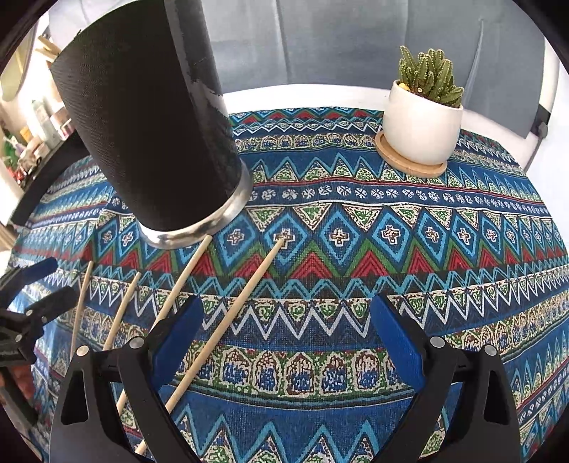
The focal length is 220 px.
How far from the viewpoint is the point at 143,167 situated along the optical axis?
103 mm

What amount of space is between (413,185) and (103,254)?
0.295 meters

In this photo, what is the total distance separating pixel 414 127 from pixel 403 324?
157 mm

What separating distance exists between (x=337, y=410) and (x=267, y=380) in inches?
1.60

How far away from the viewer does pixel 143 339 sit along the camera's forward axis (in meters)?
0.066

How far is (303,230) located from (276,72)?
316mm

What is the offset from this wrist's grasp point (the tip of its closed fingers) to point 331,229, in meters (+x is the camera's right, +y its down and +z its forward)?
(0.032, -0.042, 0.017)

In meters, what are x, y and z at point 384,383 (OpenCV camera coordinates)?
(0.053, 0.077, 0.087)

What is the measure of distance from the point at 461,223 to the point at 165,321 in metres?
0.212

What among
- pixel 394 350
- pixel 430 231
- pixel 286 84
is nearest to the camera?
pixel 394 350

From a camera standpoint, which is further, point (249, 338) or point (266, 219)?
point (266, 219)

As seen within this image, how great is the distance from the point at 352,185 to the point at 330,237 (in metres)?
0.054

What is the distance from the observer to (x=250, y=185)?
0.178 meters

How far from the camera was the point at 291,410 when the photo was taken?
0.087 m

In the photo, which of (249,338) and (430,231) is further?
(430,231)

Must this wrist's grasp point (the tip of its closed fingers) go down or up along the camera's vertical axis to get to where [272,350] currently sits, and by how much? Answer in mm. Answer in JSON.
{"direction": "down", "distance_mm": 24}

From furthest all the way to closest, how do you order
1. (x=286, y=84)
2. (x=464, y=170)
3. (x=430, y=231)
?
(x=286, y=84), (x=464, y=170), (x=430, y=231)

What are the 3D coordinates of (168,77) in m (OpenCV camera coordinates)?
(-0.057, -0.078, 0.075)

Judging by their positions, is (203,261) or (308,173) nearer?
(203,261)

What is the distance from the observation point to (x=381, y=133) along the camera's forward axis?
19.9 cm

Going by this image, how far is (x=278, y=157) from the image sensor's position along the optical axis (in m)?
0.201

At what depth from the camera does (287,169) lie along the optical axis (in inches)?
7.42

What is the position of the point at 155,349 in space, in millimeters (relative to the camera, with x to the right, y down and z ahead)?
(-47, 41, 63)

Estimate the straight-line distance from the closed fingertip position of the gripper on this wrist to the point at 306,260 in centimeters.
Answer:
2.7

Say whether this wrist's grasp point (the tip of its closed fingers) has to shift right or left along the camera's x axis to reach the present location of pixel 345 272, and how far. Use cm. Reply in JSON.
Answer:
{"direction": "right", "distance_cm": 3.6}

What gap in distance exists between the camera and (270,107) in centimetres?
29.1

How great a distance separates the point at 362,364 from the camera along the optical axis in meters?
0.097
